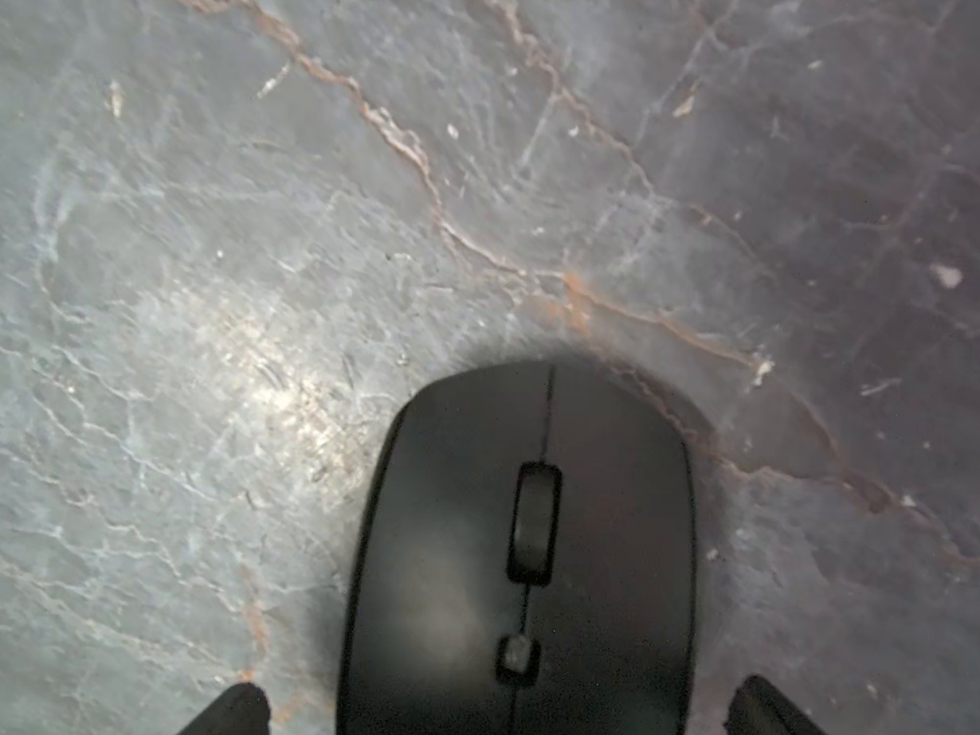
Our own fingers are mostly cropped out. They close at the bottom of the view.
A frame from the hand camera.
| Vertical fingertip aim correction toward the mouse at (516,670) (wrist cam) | up |
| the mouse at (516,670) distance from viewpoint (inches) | 3 |
